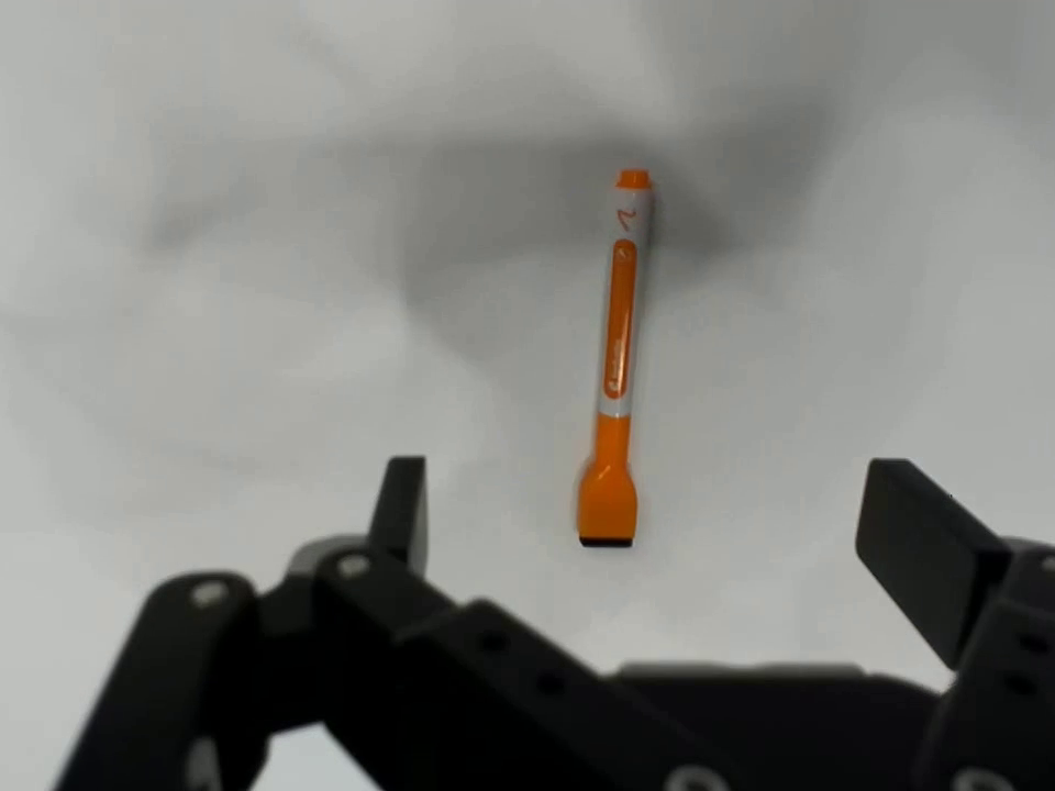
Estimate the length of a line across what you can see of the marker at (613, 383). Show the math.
Physical size ≈ 12.5 cm
Edges: (605, 545), (624, 171)
Size in pixels = √((624 − 605)² + (545 − 171)²) = 374 px
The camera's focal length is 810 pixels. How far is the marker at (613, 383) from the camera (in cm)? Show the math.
Depth = focal length × physical size / size in pixels = 810 × 12.5 / 374 = 27.1 cm
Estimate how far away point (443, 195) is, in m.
0.25
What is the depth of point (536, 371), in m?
0.27
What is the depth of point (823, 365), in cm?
26.8
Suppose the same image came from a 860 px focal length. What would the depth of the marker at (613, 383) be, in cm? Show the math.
Depth = focal length × physical size / size in pixels = 860 × 12.5 / 374 = 28.7 cm
